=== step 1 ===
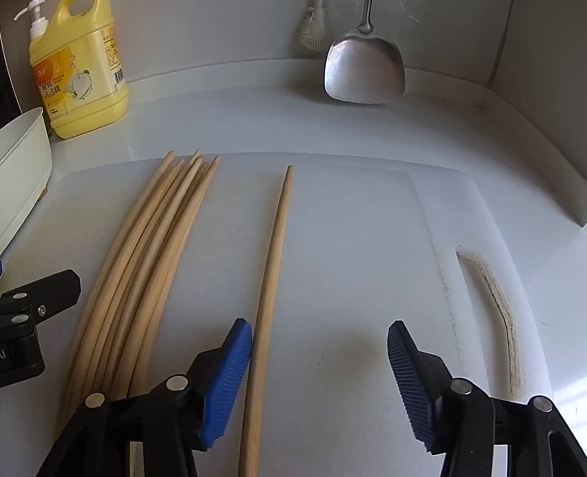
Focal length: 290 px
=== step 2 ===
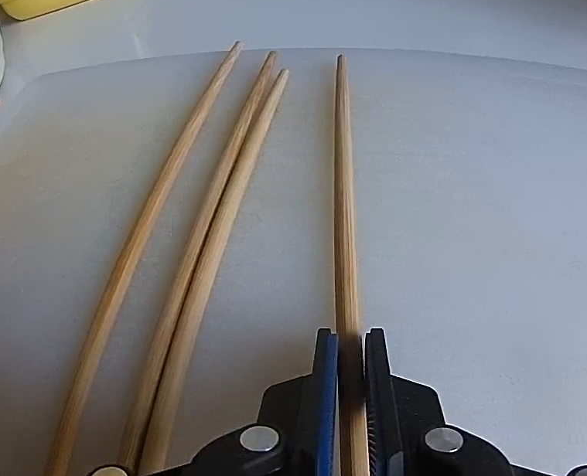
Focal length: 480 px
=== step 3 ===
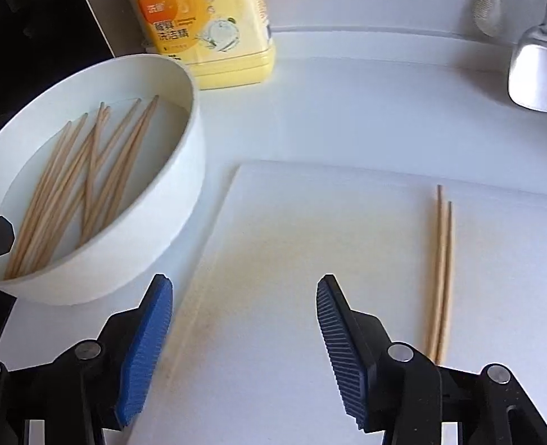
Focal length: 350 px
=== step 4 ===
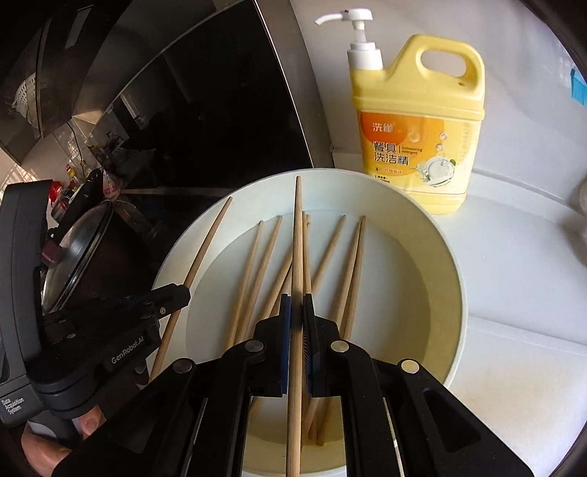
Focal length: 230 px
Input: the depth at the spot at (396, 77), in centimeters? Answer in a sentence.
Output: The photo places the spot at (396, 77) at a depth of 14.2 cm.
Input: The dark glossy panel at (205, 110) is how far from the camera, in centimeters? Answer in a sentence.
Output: The distance from the camera to the dark glossy panel at (205, 110) comes out to 26.1 cm.
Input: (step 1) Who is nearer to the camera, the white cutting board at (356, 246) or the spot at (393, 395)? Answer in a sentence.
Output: Between the spot at (393, 395) and the white cutting board at (356, 246), the nearer to the camera turns out to be the spot at (393, 395).
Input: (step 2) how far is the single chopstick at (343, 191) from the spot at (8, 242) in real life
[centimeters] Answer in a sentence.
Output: The real-world distance between the spot at (8, 242) and the single chopstick at (343, 191) is approximately 14.5 cm.
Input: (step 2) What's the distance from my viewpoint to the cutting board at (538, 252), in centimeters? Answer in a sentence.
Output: The cutting board at (538, 252) sits 14.1 cm from the camera.
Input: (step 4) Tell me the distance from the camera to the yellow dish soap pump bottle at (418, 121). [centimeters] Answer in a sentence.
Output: The estimated depth of the yellow dish soap pump bottle at (418, 121) from the camera is 16.3 cm.
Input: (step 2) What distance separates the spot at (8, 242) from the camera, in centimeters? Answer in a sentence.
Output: Measured from the camera, the spot at (8, 242) is 18.2 cm away.
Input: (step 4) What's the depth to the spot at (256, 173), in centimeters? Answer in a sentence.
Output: As far as I can tell, the spot at (256, 173) is 33.6 cm from the camera.
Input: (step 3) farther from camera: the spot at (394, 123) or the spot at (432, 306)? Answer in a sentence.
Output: From the camera's viewpoint, the farther of the spot at (394, 123) and the spot at (432, 306) is the spot at (394, 123).
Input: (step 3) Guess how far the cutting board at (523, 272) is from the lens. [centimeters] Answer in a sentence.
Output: The photo places the cutting board at (523, 272) at a depth of 20.6 cm.
